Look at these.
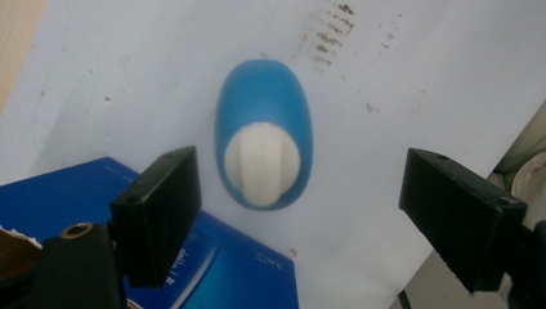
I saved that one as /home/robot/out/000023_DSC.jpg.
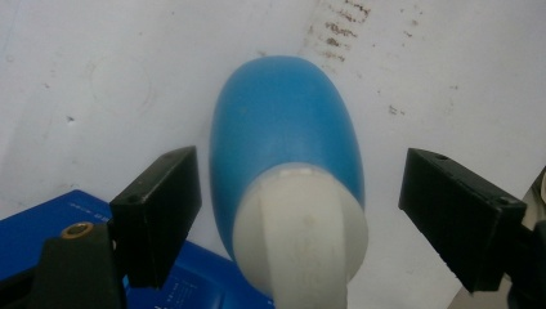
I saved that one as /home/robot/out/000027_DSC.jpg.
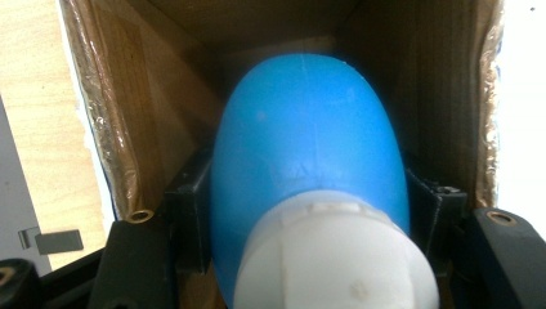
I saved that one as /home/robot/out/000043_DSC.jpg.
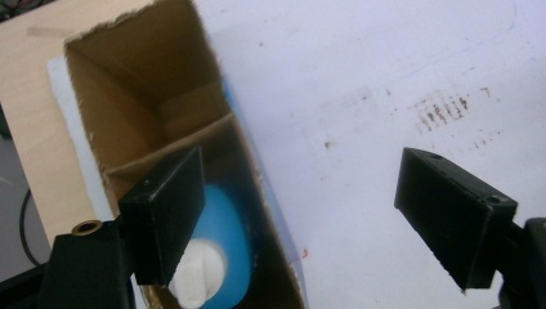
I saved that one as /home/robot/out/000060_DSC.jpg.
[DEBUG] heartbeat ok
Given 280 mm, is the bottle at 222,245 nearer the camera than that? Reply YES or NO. YES.
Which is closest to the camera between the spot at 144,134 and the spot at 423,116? The spot at 144,134.
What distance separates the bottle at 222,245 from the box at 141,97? 212 mm.
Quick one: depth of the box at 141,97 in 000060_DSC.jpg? 302 mm.
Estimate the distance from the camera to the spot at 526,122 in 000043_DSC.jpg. 226 mm.
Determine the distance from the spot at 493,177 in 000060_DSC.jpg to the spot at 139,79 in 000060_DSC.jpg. 422 mm.
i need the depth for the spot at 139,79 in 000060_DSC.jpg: 276 mm.
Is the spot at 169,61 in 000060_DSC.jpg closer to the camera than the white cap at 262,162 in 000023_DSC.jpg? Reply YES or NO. NO.
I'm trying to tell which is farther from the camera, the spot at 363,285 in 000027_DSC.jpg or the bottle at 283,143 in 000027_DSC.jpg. The spot at 363,285 in 000027_DSC.jpg.
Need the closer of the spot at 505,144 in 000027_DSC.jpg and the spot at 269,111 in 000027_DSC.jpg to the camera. The spot at 269,111 in 000027_DSC.jpg.
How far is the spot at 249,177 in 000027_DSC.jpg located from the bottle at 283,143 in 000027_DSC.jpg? 14 mm.
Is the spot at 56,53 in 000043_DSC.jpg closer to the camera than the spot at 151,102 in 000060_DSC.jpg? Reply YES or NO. YES.
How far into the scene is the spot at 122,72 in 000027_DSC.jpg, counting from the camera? 234 mm.
